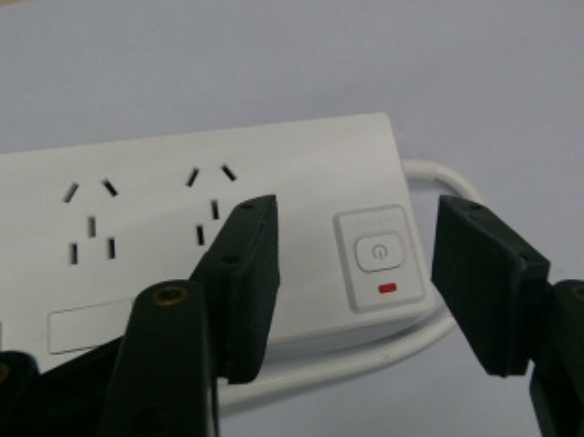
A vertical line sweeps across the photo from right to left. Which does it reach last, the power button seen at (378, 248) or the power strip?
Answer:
the power strip
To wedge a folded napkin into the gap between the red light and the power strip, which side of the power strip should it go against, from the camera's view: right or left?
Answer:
right
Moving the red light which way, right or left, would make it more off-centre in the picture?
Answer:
right
